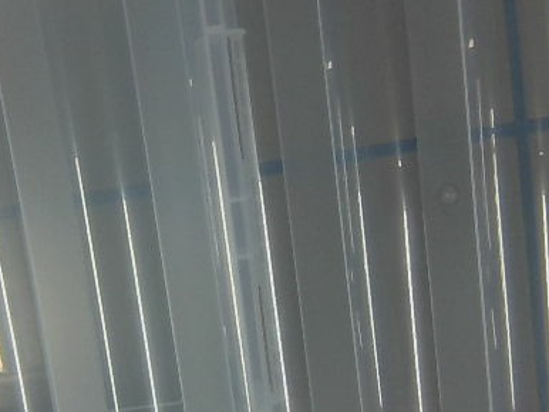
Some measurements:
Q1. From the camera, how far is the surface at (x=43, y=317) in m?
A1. It's roughly 0.475 metres from the lens.

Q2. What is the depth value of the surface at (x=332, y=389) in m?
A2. It's about 0.508 metres away.

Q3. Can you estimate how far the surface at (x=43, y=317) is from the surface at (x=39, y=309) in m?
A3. My estimate is 0.007 metres.

